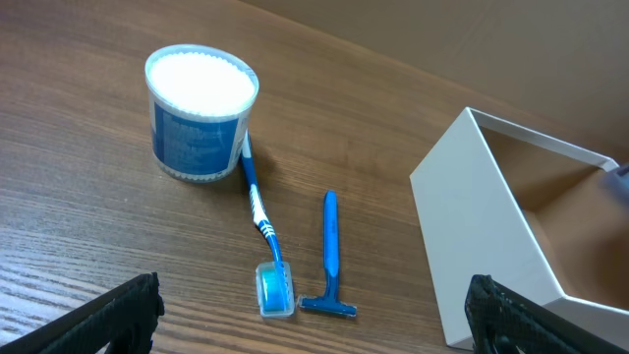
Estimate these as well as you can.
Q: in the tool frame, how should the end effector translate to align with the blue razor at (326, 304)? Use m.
Right 0.009 m and down 0.110 m.

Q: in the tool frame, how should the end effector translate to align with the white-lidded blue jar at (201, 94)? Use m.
Left 0.080 m and up 0.026 m.

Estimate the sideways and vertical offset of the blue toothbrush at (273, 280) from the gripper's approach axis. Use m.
Left 0.029 m and down 0.093 m.

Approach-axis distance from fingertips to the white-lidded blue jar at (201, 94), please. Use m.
0.156 m.

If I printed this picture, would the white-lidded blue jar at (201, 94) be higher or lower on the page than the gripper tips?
Higher.

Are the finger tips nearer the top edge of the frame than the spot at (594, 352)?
Yes.

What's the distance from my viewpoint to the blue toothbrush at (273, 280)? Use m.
0.226 m.

